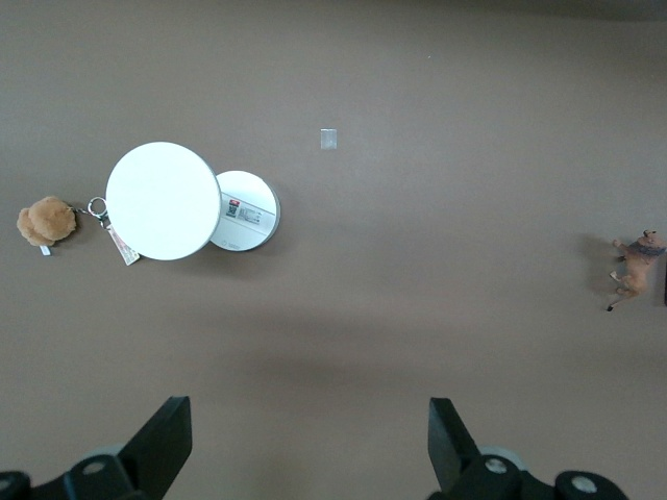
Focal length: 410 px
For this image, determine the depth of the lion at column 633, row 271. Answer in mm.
Close to 589 millimeters.

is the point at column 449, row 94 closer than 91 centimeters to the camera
Yes

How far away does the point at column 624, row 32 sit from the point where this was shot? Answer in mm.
About 597 millimeters.

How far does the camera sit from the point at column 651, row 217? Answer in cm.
Around 62.1 centimeters.

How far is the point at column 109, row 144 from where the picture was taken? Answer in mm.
614 millimeters.

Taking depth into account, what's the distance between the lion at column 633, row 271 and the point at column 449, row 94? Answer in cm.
37.7 centimeters

